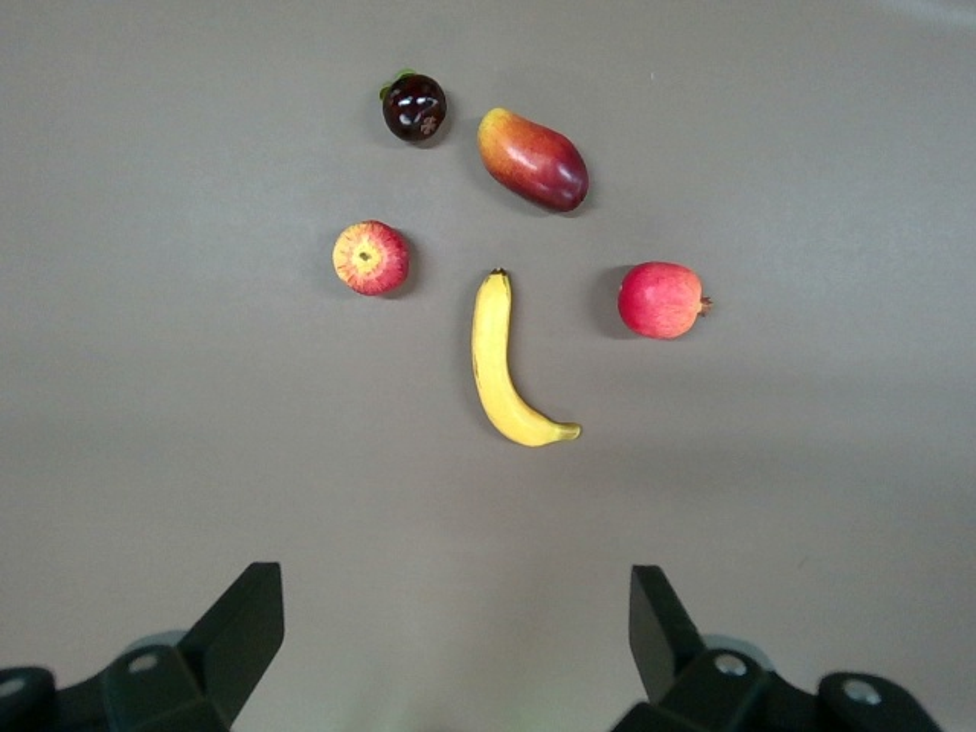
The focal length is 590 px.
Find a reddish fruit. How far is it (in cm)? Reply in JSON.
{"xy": [659, 301], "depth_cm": 54.4}
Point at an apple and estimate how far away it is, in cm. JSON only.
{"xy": [371, 255], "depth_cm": 55.3}
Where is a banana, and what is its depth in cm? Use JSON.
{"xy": [513, 418], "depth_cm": 59.9}
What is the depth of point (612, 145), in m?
0.59
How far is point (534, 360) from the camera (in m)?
0.63
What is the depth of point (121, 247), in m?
0.62
